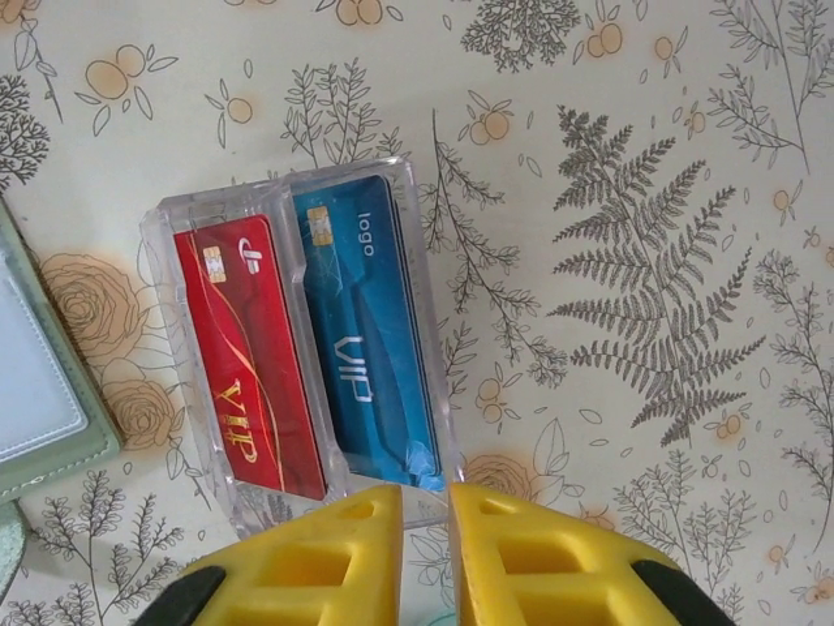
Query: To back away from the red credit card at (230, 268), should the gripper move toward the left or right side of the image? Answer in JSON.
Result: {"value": "right"}
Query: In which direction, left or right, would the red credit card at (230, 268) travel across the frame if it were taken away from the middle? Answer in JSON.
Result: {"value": "left"}
